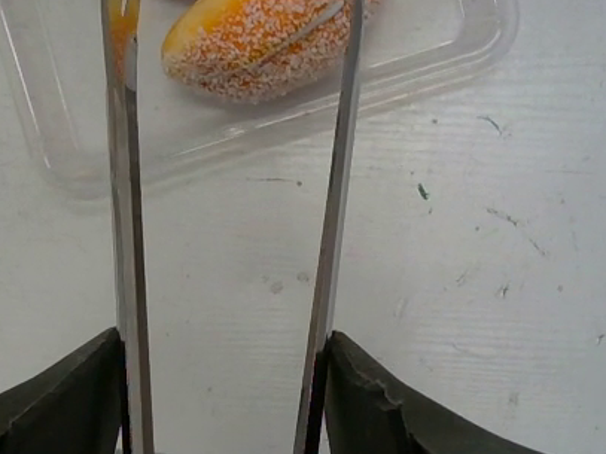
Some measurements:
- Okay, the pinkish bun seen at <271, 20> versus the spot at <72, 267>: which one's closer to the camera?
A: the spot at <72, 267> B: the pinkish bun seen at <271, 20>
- B
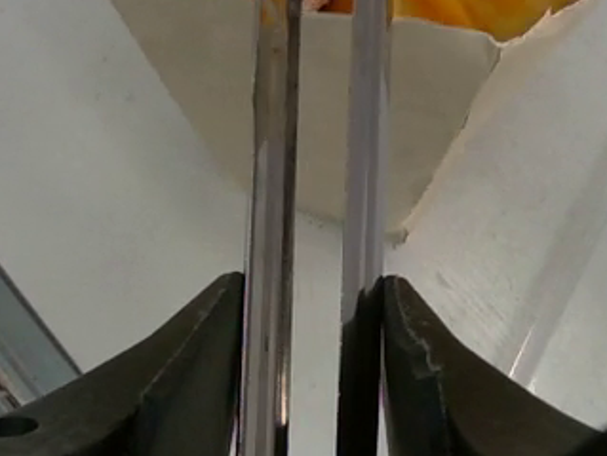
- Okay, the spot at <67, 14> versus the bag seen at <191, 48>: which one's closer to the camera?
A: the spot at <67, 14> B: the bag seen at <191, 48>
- B
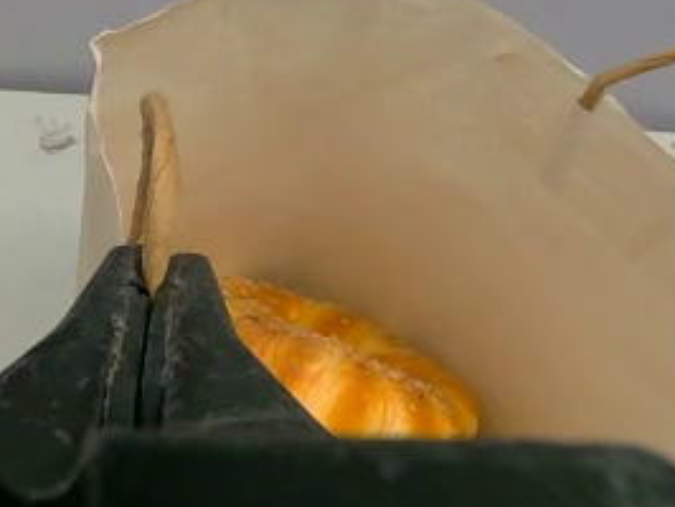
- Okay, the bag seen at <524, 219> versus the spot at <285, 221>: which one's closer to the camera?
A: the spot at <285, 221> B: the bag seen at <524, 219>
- B
